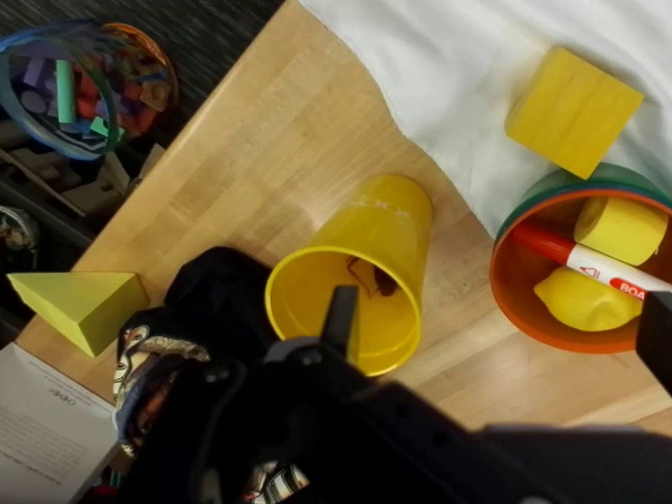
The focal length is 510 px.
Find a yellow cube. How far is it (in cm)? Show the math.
Location: (576, 111)
Endpoints: (528, 85), (615, 140)
Size in pixels = sqrt((615 - 528)^2 + (140 - 85)^2) = 103 px
Physical size ≈ 5.3 cm
Depth = focal length * physical size / size in pixels = 510 * 5.3 / 103 = 26.2 cm
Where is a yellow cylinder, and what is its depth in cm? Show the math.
Location: (621, 227)
Endpoints: (581, 210), (659, 243)
Size in pixels = sqrt((659 - 581)^2 + (243 - 210)^2) = 85 px
Physical size ≈ 4.6 cm
Depth = focal length * physical size / size in pixels = 510 * 4.6 / 85 = 27.6 cm
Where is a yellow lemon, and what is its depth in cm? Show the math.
Location: (586, 300)
Endpoints: (537, 284), (628, 322)
Size in pixels = sqrt((628 - 537)^2 + (322 - 284)^2) = 99 px
Physical size ≈ 5.9 cm
Depth = focal length * physical size / size in pixels = 510 * 5.9 / 99 = 30.4 cm
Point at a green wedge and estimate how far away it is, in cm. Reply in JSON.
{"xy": [78, 300], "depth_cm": 43.1}
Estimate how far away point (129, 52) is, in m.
1.280
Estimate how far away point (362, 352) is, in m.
0.301
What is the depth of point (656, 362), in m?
0.150
